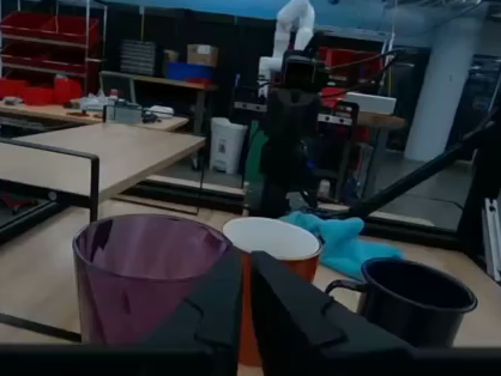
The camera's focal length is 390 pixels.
<question>If the photo were read like a map with north at the top, which of the orange mug or the cup would be further south?
1) the orange mug
2) the cup</question>
<answer>2) the cup</answer>
<question>Suppose I mirror this picture across its horizontal axis. Would the cup then appear on the right or left?
1) left
2) right</question>
<answer>2) right</answer>
<question>When passing the cup over to the orange mug, does the object travel leftward in the photo?
1) no
2) yes</question>
<answer>2) yes</answer>
